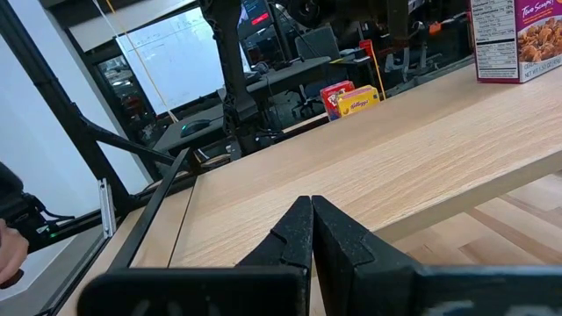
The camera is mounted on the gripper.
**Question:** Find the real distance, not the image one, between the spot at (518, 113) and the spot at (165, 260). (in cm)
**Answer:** 24.1

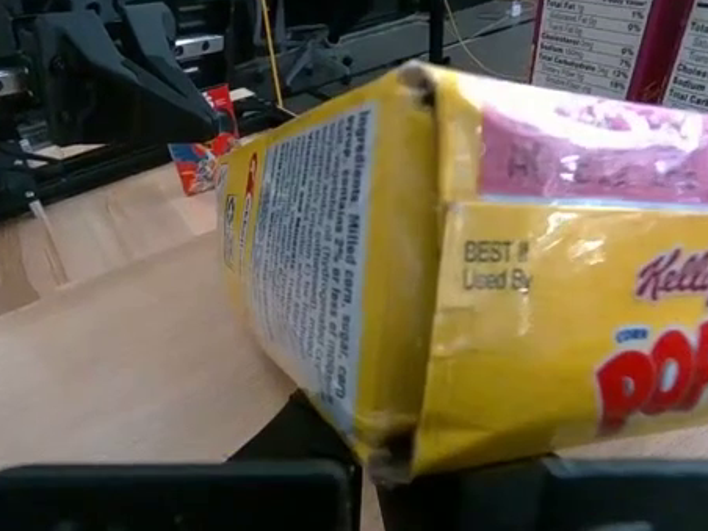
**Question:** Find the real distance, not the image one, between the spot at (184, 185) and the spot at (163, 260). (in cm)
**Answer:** 36.3

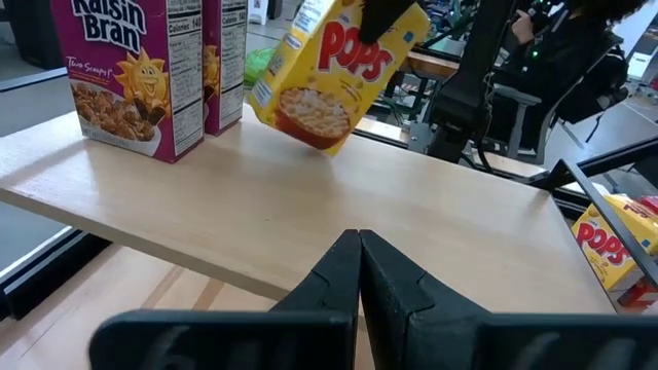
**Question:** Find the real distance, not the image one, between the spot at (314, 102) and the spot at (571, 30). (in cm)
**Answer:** 162.5

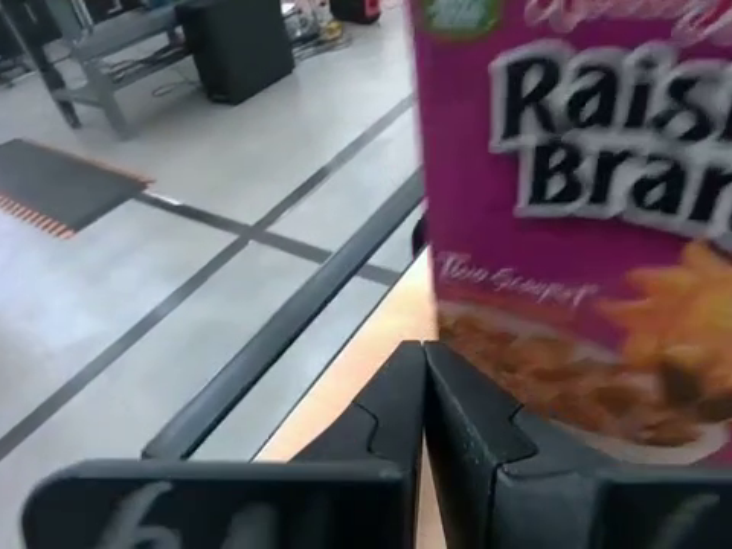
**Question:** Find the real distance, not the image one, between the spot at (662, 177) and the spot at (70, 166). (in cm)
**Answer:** 304.2

